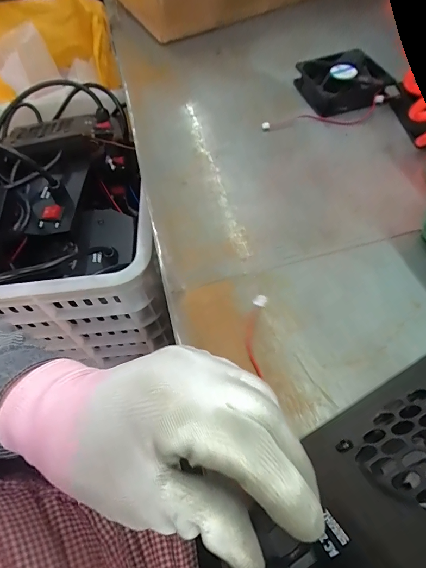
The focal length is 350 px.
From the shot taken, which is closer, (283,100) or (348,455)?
(348,455)

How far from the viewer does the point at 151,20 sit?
0.508 m

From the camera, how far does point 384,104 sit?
16.77 inches

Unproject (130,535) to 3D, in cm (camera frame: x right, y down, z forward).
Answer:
(-6.7, 20.3, 28.6)

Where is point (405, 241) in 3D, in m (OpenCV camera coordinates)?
(0.173, -0.038, 0.318)

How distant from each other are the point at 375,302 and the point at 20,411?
25.9 centimetres

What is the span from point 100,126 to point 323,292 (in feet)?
1.562

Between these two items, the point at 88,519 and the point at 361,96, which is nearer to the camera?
the point at 88,519

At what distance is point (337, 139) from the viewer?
1.299 feet

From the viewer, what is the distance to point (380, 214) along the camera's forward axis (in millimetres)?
337

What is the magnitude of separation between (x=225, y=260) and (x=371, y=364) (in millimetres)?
147

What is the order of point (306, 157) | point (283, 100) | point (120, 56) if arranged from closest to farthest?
1. point (306, 157)
2. point (283, 100)
3. point (120, 56)

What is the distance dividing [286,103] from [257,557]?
47.6 centimetres

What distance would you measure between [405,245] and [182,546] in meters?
0.321

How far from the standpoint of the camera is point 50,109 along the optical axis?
710 mm

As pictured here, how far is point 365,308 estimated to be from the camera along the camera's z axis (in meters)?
0.287

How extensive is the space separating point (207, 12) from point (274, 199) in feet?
1.191

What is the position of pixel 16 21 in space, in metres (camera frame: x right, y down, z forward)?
(-0.484, -0.646, 0.872)

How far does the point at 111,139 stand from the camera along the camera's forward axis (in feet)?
1.852

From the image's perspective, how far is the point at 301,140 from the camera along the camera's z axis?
399 millimetres

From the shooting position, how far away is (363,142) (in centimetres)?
39.0

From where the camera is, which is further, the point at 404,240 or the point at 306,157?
the point at 306,157

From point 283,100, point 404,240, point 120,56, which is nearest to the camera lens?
point 404,240
